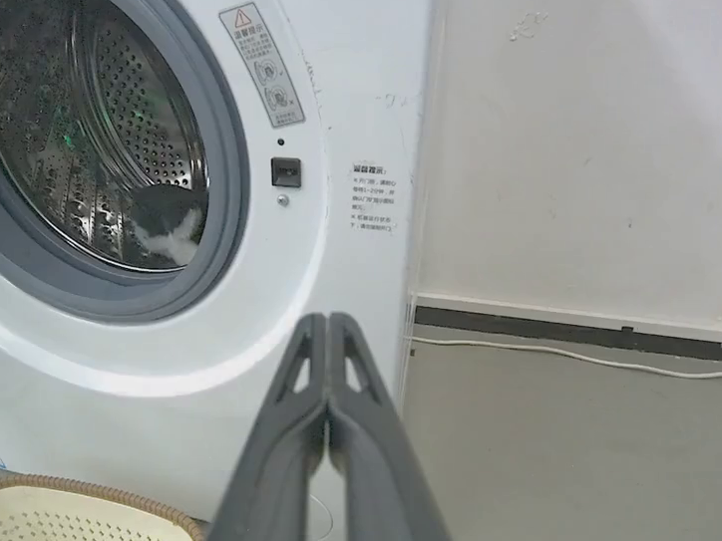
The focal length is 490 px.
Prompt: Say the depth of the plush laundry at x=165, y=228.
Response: 52.6 centimeters from the camera.

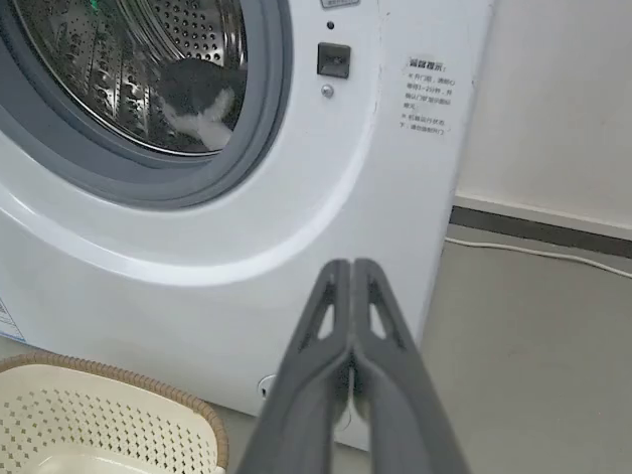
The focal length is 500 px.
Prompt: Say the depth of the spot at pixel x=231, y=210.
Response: 45.0 centimeters from the camera.

